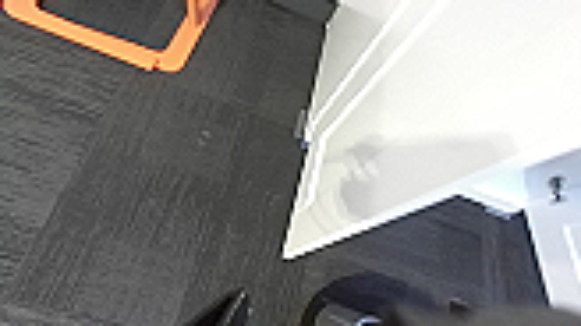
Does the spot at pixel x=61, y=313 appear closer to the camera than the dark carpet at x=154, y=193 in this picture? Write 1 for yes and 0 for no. 1
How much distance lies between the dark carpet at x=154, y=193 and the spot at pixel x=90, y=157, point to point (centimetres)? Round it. Somewhere around 17 centimetres.
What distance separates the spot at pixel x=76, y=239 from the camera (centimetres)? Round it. Close to 68 centimetres.
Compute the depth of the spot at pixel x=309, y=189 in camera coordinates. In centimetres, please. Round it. About 75 centimetres.
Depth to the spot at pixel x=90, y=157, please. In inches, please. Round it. Around 30 inches.
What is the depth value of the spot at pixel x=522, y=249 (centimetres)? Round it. Somewhere near 108 centimetres.
